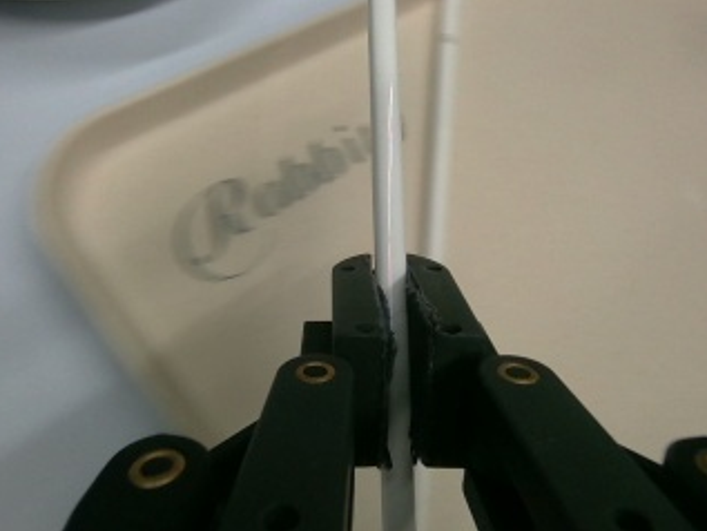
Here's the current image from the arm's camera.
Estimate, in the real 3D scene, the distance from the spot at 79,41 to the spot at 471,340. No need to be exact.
Around 7 inches.

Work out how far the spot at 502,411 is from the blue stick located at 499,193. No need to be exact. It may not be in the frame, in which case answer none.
none

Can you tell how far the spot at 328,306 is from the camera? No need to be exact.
6 inches or so.

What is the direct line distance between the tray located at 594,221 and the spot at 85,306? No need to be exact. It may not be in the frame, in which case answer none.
7 inches or so.

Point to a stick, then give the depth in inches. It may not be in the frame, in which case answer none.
384,132, 5 inches

